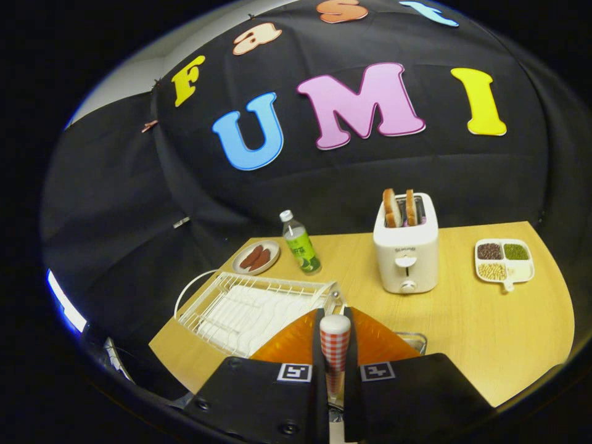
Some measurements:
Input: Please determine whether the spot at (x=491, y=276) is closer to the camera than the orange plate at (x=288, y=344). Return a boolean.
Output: false
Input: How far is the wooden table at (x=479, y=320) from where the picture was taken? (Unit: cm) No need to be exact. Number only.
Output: 20
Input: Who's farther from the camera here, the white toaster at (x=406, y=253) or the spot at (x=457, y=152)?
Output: spot at (x=457, y=152)
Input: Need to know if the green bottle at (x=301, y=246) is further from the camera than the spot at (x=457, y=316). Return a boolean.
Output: true
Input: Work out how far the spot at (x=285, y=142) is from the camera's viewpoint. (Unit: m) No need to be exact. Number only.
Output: 0.65
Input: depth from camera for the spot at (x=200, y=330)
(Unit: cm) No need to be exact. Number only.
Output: 47
